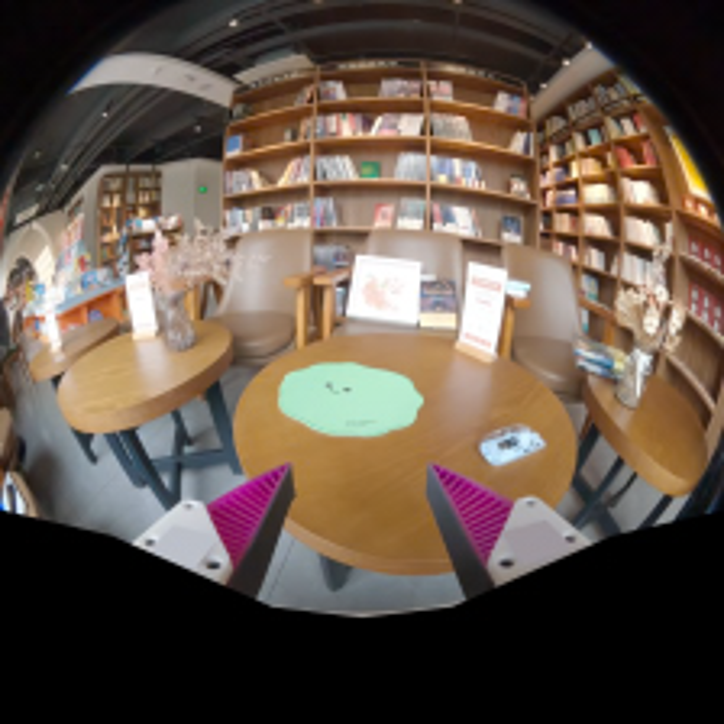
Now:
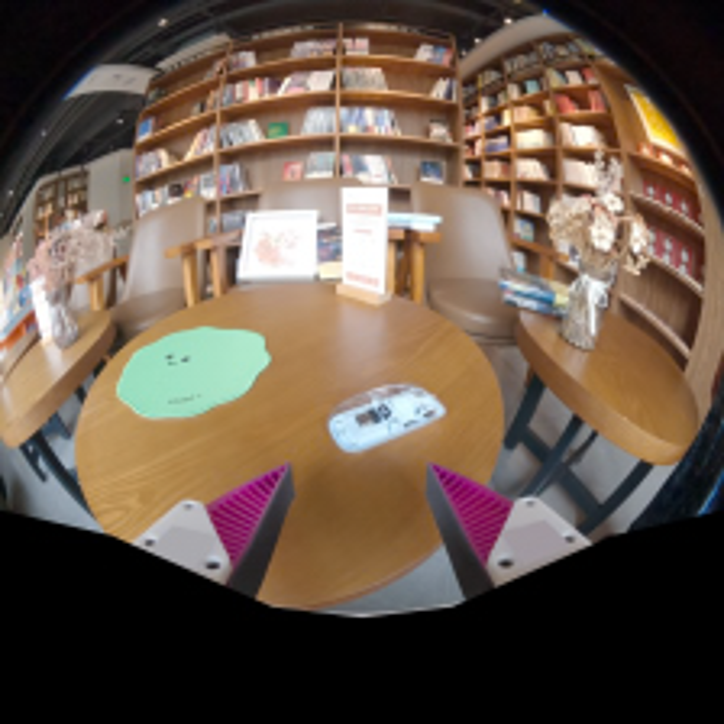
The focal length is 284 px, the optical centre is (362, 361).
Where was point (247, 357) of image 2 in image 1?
[403, 394]
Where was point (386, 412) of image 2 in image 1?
[515, 441]
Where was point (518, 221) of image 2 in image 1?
[584, 276]
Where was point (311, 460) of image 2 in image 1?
[471, 469]
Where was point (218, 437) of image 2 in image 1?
[401, 452]
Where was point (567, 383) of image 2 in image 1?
[615, 432]
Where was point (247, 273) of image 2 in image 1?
[353, 311]
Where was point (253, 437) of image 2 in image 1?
[429, 454]
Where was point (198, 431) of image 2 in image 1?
[383, 447]
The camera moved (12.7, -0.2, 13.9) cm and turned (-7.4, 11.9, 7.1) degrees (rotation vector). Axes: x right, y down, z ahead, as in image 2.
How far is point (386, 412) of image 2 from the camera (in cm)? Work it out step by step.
Match in image 1: (515, 441)
Lens distortion: too large to triangulate
Depth by eye ~ 26.0 cm
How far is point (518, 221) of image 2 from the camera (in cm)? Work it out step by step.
Match in image 1: (584, 276)
Lens distortion: too large to triangulate
Depth by eye ~ 239.1 cm
